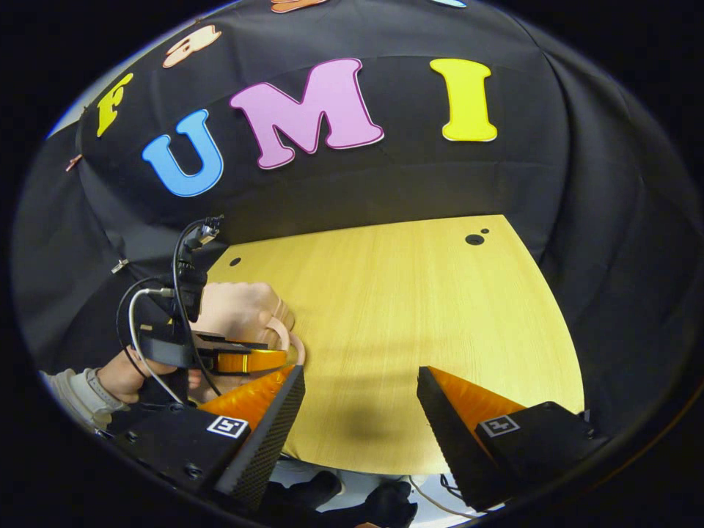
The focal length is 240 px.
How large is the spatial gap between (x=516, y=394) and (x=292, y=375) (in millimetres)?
375

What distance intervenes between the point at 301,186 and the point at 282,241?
292 mm

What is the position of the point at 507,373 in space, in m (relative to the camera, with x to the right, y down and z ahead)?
(0.268, 0.213, 0.297)

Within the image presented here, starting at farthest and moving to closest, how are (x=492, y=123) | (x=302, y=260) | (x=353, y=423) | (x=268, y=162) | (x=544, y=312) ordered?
(x=302, y=260), (x=268, y=162), (x=492, y=123), (x=544, y=312), (x=353, y=423)

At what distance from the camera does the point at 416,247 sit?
63.9 centimetres

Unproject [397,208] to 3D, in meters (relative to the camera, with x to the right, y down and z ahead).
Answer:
(0.142, -0.196, 0.704)

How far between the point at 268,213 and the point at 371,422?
2.490 feet

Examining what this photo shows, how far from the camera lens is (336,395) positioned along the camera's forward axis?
1.197 ft

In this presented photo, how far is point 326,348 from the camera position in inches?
18.18

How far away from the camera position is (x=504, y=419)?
0.06 m

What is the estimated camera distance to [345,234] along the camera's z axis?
2.618 ft

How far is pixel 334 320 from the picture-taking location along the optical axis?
1.703 ft

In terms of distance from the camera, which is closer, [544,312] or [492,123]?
[544,312]

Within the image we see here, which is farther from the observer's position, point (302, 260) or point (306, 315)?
point (302, 260)

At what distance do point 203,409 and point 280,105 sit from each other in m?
0.68

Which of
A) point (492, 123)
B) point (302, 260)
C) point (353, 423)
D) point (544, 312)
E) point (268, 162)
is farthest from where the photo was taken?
point (302, 260)

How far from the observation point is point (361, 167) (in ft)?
1.98

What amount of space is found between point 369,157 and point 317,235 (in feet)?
1.25

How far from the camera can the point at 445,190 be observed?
62.0 centimetres

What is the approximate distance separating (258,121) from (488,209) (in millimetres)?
744

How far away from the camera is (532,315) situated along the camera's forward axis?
362 mm

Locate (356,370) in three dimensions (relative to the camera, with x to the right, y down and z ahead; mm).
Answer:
(8, 228, 401)

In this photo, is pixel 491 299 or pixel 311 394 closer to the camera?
pixel 311 394
